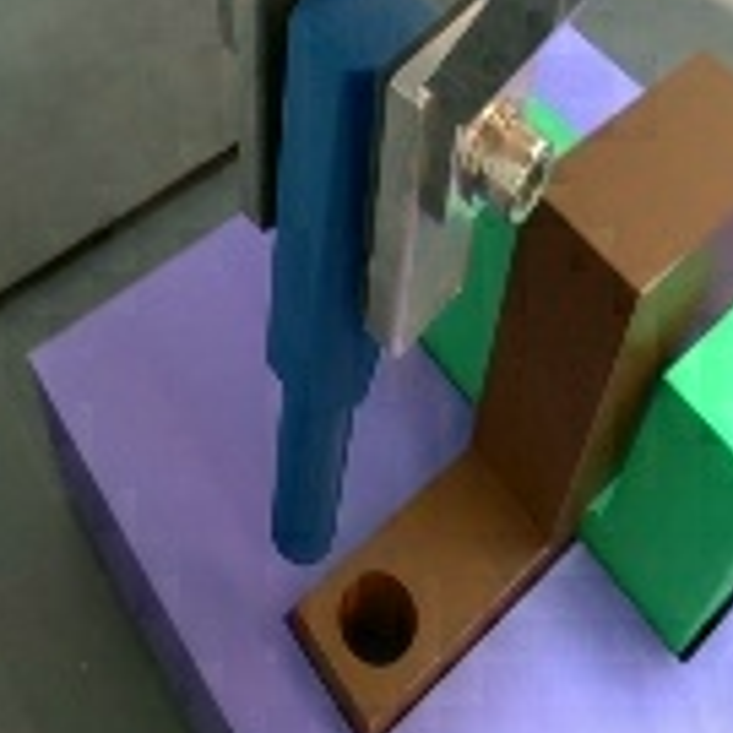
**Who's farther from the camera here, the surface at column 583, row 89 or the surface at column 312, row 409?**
The surface at column 583, row 89

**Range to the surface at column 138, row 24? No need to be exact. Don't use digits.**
Thirty-five centimetres

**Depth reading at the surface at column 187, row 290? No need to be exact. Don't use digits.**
Twenty-seven centimetres

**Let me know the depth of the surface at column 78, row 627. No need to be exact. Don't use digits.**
Twenty-six centimetres

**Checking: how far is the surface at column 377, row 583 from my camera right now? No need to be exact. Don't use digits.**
Twenty-two centimetres

